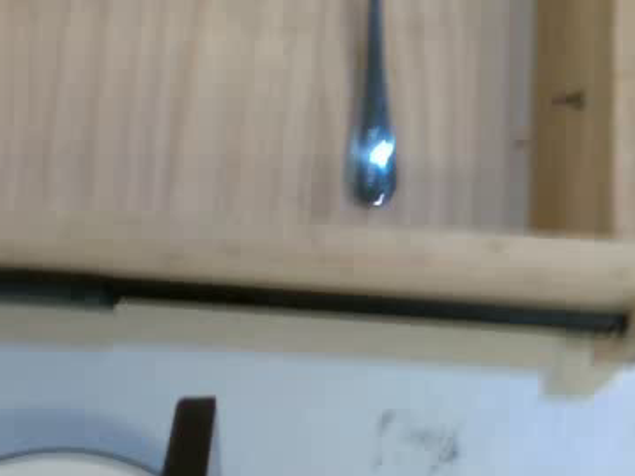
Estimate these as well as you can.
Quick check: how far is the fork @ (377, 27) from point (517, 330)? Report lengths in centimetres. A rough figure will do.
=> approx 14 cm
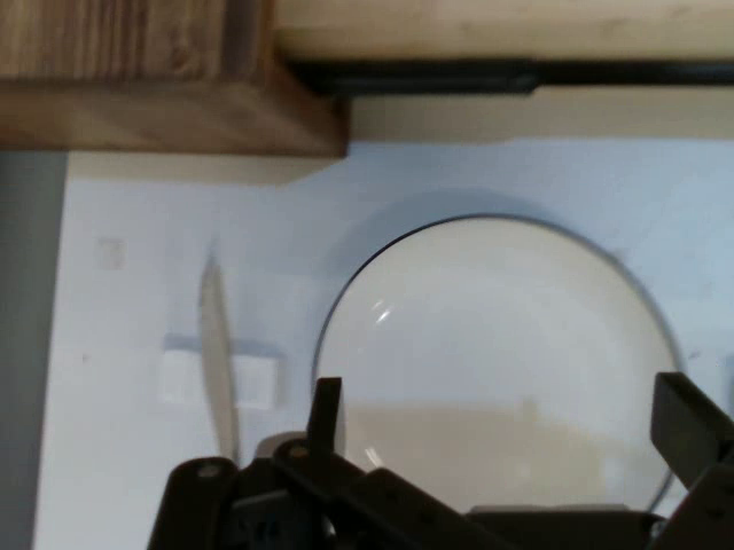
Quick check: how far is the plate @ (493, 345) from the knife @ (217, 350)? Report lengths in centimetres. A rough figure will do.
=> approx 16 cm
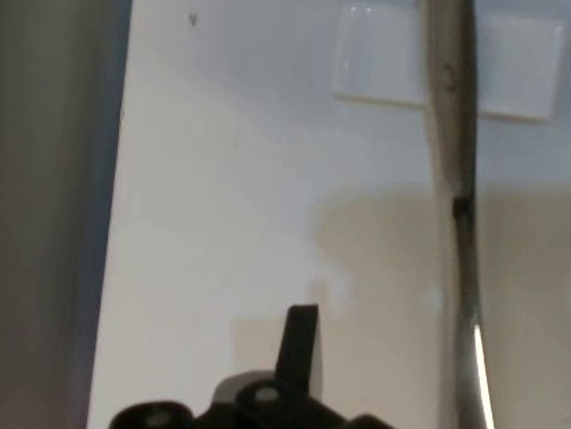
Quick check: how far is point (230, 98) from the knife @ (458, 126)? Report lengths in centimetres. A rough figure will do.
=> approx 9 cm
